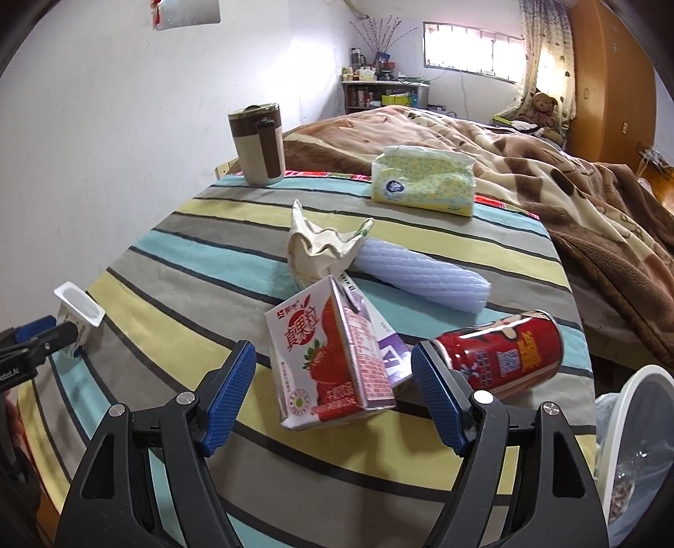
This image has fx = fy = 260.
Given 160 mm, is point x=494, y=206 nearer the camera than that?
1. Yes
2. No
2

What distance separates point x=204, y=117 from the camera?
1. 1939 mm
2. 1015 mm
2

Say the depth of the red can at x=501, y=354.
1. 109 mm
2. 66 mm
1

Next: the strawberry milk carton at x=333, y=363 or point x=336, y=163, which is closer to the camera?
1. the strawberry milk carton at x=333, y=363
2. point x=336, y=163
1

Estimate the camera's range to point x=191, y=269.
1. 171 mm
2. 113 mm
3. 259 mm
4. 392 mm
3

